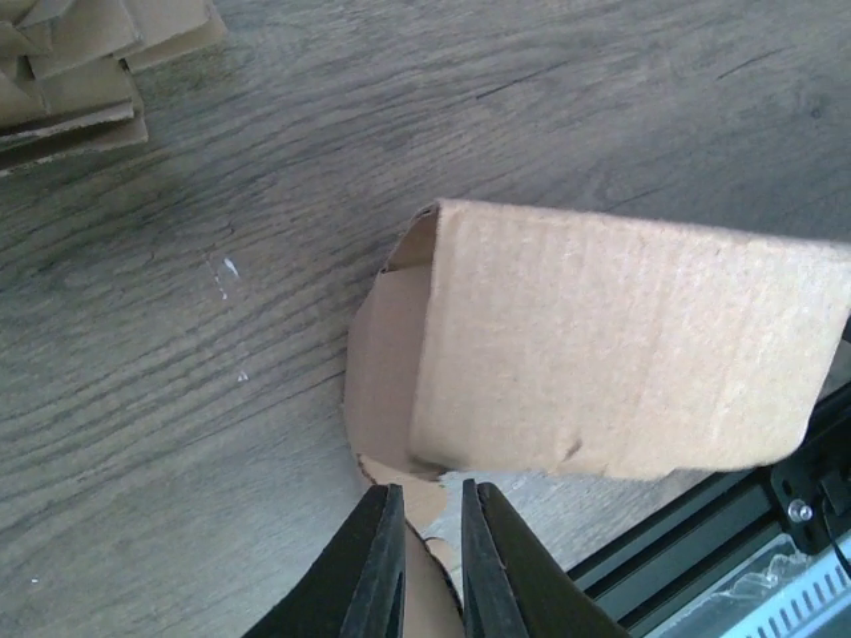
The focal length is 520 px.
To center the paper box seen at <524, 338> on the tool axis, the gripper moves 1.5 cm right and 3.3 cm up.
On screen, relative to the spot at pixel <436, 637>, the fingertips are higher.
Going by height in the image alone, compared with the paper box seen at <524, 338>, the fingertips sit lower.
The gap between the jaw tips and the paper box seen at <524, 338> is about 3.6 cm.
